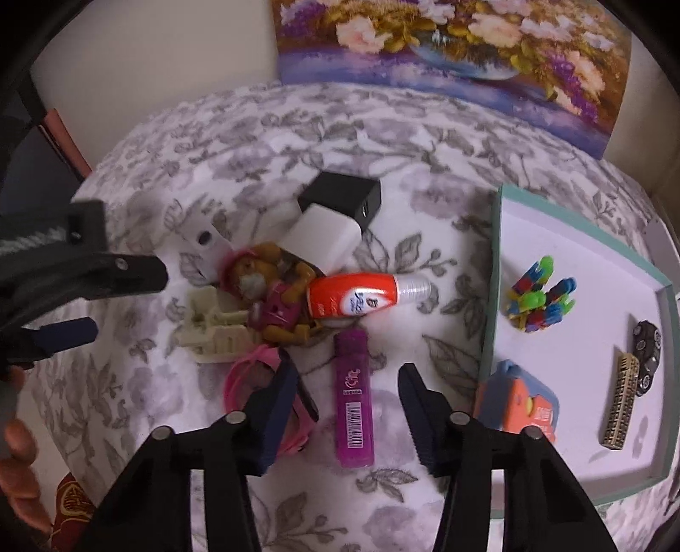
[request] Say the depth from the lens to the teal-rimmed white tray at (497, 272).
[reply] 14.0 cm.
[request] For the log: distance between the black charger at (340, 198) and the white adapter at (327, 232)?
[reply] 3.0 cm.
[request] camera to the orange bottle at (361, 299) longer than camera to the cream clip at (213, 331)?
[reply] Yep.
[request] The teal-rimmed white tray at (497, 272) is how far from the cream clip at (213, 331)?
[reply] 16.7 cm.
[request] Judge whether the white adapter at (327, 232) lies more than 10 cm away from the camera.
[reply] Yep.
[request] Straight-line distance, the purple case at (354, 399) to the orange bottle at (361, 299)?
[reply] 5.7 cm.
